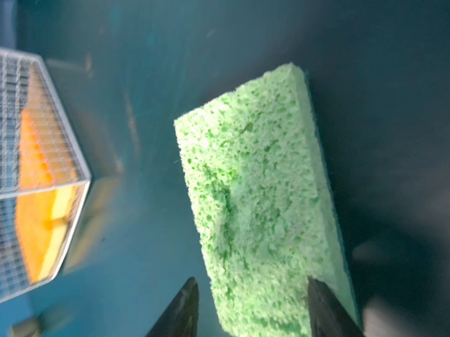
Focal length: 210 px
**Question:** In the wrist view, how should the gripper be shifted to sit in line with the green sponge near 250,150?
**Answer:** 0.2 cm right / 5.1 cm up

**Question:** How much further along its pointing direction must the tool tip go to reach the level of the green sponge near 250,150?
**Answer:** around 2.6 cm

